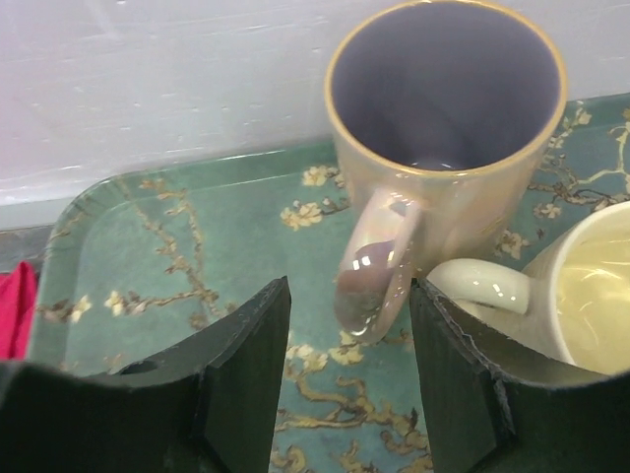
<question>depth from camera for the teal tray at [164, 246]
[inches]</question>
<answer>11.0</answer>
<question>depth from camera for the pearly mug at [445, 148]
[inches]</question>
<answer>9.0</answer>
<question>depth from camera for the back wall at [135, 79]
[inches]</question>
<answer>9.3</answer>
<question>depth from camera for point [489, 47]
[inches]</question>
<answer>6.8</answer>
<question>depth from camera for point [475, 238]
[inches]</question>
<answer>6.7</answer>
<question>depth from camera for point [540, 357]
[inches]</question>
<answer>3.0</answer>
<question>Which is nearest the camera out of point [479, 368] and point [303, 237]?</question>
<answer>point [479, 368]</answer>
